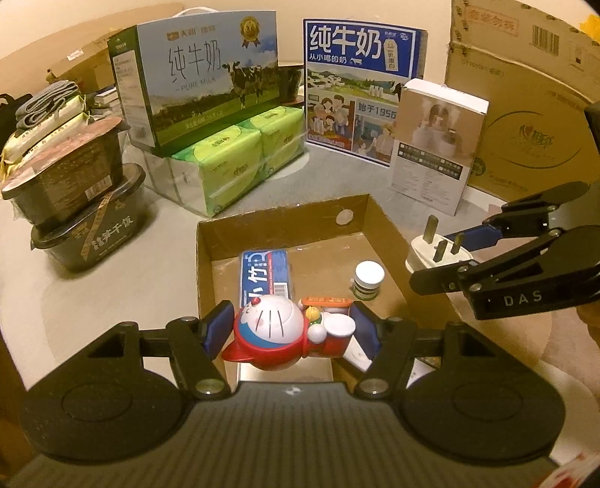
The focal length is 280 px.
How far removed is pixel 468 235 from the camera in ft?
0.611

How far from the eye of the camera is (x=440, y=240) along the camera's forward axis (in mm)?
202

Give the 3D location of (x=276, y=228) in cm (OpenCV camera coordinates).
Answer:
(-2.0, -1.0, 33.2)

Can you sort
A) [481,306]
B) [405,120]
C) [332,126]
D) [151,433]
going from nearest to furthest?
1. [151,433]
2. [481,306]
3. [405,120]
4. [332,126]

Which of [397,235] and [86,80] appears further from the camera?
[86,80]

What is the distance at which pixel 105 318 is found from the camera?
0.275 meters

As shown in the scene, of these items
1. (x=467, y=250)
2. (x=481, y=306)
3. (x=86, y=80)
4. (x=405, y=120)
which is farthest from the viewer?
(x=86, y=80)

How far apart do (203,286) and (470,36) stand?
1.813 ft

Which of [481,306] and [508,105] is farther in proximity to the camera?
[508,105]

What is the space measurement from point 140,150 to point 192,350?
41.9 cm

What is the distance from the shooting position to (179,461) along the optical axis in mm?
35

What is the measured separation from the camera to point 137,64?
0.265 m

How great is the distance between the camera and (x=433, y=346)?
84 millimetres

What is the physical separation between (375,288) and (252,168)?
26.4 cm

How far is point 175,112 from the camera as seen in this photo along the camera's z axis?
0.341 meters

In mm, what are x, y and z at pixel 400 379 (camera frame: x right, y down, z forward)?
(28, 37, 62)

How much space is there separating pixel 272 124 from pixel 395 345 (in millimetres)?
433

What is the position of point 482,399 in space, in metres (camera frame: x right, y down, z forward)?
(0.044, 0.038, 0.046)

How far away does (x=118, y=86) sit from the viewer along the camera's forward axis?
1.073 feet

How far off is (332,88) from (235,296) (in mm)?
422

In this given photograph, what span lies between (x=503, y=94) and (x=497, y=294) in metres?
0.446

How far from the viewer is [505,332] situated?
0.248 metres

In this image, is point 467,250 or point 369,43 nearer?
point 467,250
